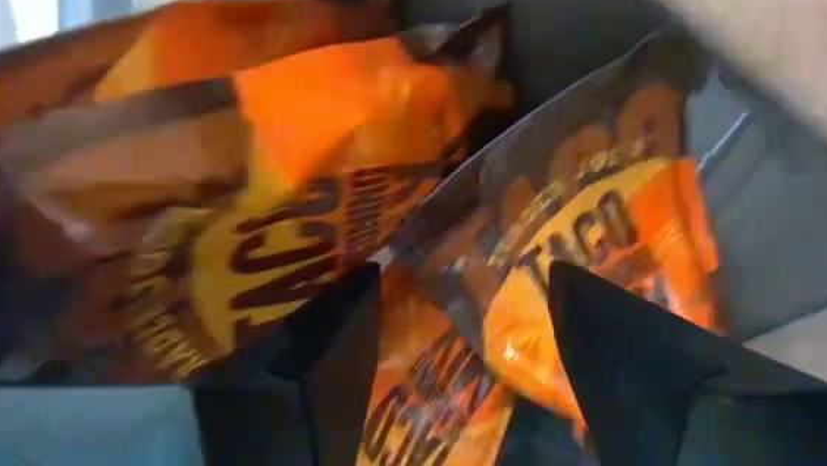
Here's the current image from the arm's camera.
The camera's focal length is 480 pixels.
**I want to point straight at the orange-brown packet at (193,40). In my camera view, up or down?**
up

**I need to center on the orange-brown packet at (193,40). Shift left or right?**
left

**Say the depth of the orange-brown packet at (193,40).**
63 millimeters

